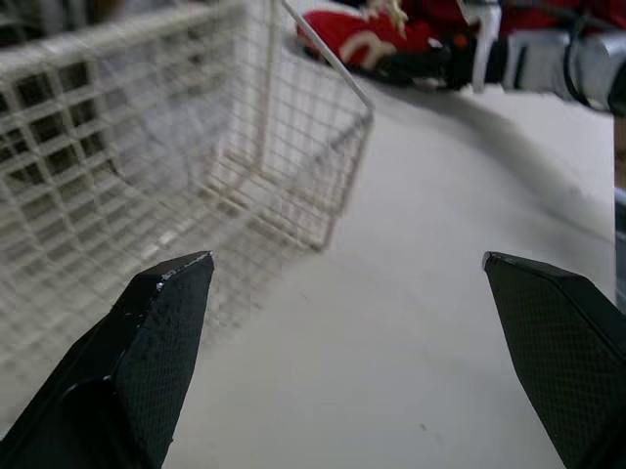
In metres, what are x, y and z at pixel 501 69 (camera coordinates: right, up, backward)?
(0.195, 0.171, -0.395)

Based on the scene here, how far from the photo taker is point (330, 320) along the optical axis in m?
0.220

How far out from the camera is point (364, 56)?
0.434m

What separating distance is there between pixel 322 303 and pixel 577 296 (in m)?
0.167

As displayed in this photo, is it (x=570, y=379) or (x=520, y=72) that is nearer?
(x=570, y=379)

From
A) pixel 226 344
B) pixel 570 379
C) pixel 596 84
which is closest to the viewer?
pixel 570 379

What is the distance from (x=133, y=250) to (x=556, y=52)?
405 mm

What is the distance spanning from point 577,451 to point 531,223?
297 mm

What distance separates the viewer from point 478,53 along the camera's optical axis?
0.388 m

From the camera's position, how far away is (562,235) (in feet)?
1.046

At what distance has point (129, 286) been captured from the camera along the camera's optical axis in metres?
0.072

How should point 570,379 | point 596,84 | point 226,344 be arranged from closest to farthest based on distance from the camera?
point 570,379 → point 226,344 → point 596,84

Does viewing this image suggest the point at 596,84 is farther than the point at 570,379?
Yes

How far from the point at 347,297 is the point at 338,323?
2.0 cm

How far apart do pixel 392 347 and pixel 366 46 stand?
34.6 cm

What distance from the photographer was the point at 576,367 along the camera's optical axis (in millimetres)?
66

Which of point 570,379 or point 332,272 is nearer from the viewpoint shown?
point 570,379

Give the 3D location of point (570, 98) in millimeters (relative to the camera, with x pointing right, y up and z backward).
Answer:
(246, 131, -363)

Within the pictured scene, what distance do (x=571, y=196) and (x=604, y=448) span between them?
369 mm

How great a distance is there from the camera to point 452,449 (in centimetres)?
18.2

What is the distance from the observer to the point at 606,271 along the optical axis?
300 millimetres

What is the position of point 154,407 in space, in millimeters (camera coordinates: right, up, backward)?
(-27, -30, -65)

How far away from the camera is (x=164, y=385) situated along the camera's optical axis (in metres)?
0.069
